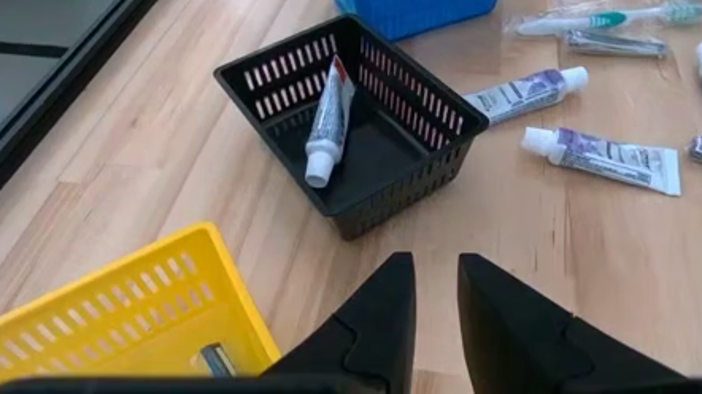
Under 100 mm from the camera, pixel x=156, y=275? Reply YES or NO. NO
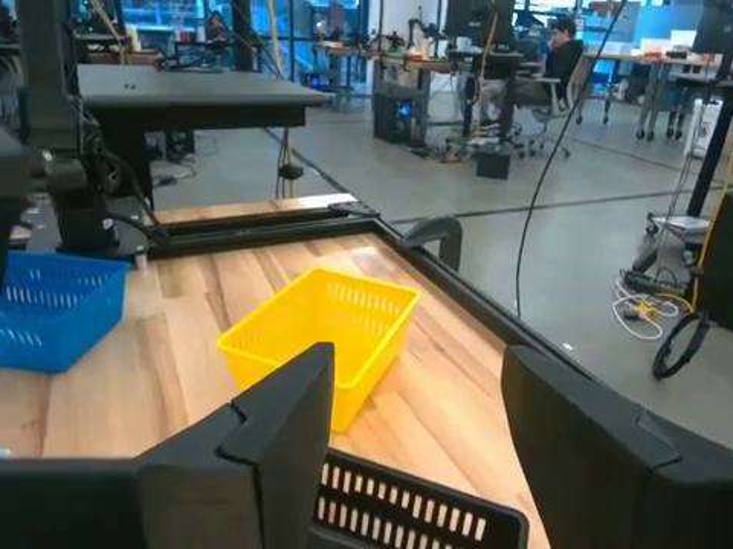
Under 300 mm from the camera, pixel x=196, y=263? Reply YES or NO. NO
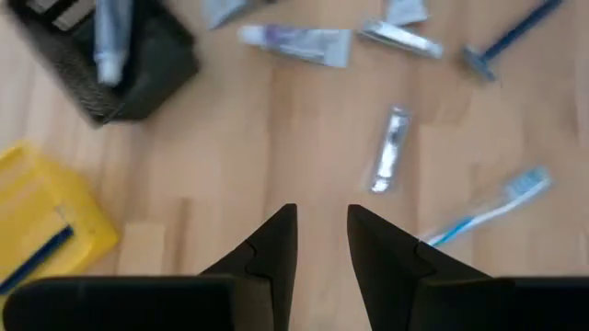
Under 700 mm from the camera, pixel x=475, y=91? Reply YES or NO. YES
